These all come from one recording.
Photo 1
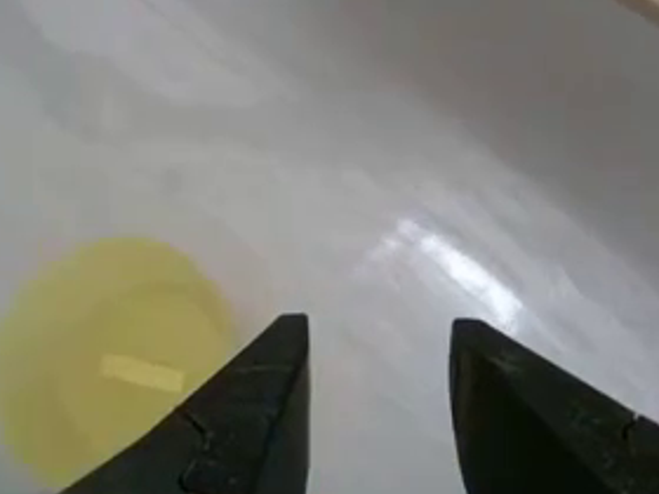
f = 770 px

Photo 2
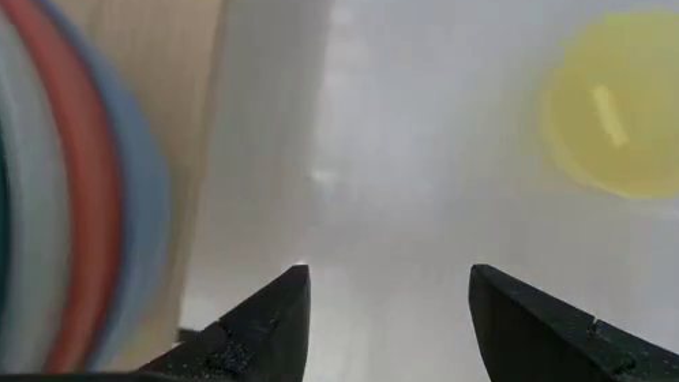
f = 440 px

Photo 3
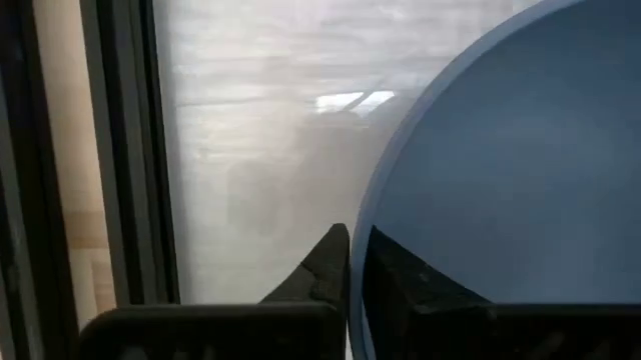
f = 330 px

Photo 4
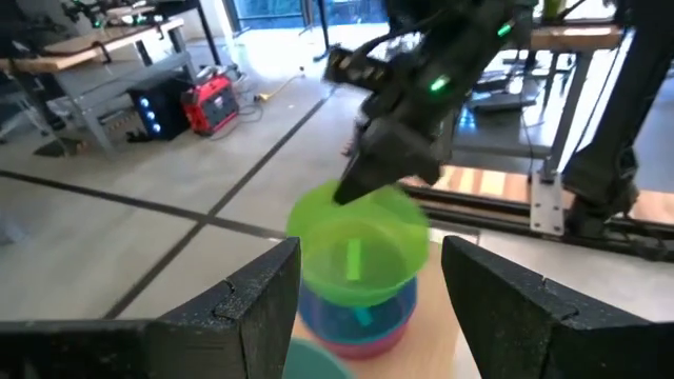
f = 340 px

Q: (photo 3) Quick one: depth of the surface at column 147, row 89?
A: approximately 5.9 inches
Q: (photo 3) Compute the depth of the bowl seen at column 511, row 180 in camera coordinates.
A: approximately 4.9 inches
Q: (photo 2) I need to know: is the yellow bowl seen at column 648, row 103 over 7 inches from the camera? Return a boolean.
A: true
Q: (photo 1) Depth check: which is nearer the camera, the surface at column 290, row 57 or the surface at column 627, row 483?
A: the surface at column 627, row 483
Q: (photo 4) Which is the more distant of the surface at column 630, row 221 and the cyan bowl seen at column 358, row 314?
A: the surface at column 630, row 221
